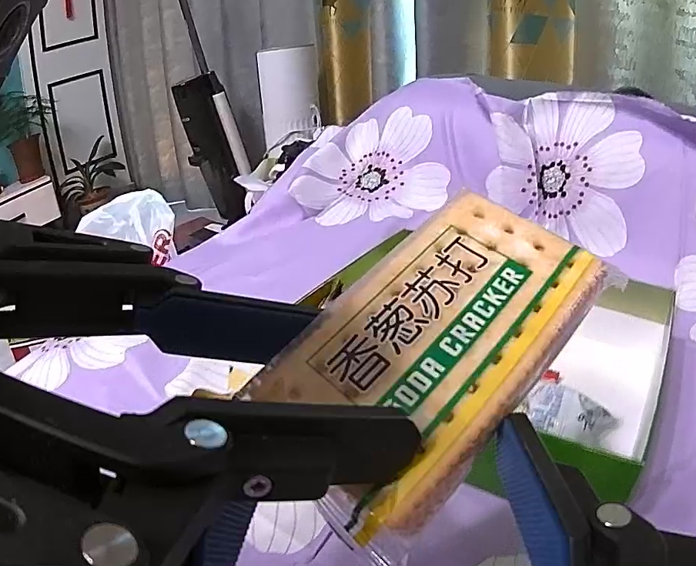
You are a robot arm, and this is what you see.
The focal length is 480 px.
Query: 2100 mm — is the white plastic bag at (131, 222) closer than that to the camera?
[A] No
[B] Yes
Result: [B] Yes
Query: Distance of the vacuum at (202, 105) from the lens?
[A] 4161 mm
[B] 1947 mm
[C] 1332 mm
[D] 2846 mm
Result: [C] 1332 mm
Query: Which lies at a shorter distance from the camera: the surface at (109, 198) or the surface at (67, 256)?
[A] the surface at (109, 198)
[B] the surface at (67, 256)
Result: [B] the surface at (67, 256)
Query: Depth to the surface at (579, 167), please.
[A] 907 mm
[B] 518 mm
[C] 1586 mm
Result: [B] 518 mm
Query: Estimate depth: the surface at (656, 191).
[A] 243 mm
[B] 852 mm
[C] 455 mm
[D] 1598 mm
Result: [C] 455 mm
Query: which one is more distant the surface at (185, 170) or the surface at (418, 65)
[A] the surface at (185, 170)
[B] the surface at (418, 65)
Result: [A] the surface at (185, 170)
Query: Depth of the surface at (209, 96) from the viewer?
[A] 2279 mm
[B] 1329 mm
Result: [B] 1329 mm
